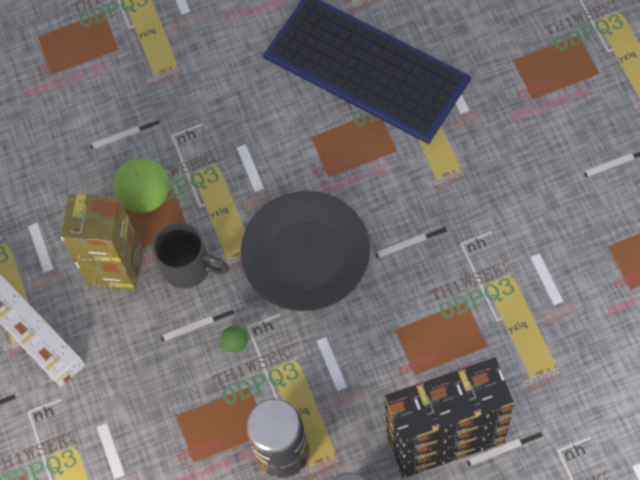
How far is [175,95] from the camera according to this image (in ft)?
7.611

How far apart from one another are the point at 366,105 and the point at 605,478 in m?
0.666

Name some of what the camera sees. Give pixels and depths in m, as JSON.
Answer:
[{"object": "plate", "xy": [305, 251], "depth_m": 2.202}, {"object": "keyboard", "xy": [368, 68], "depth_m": 2.298}]

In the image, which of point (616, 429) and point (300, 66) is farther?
point (300, 66)

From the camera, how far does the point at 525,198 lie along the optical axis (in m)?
2.218

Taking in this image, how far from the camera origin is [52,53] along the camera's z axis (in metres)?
2.362

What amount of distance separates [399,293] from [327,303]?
0.358ft

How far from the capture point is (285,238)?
2.212 metres

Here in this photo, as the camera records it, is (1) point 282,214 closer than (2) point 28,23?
Yes

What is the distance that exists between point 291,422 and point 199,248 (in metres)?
0.376

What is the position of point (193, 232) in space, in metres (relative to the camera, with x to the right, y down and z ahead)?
(-0.184, -0.011, 2.163)

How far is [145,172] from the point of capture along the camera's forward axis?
7.181ft

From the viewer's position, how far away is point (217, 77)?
2.328 meters

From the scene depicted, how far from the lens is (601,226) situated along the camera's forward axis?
219.3cm

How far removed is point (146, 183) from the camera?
2184 mm

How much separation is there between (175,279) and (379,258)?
302 mm

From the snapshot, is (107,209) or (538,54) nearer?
(107,209)

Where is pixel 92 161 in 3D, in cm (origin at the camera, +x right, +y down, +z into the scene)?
(-35.0, -12.1, 228.4)
